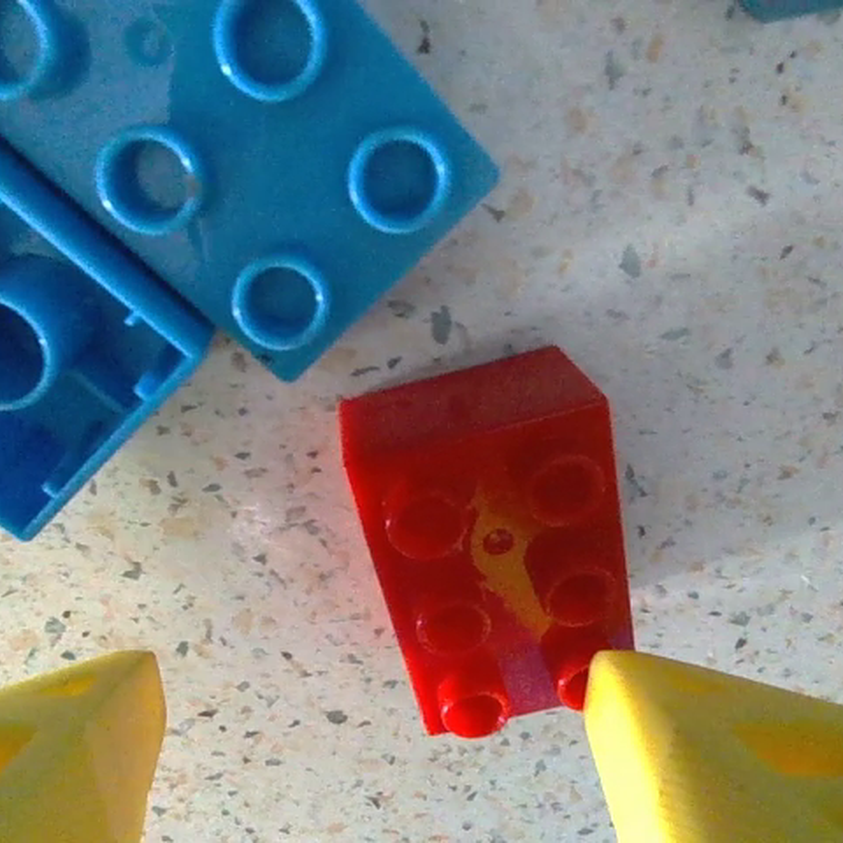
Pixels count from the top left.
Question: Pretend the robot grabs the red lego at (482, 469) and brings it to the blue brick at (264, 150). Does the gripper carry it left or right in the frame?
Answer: Left

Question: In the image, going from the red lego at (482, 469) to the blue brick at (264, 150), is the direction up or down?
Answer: Up

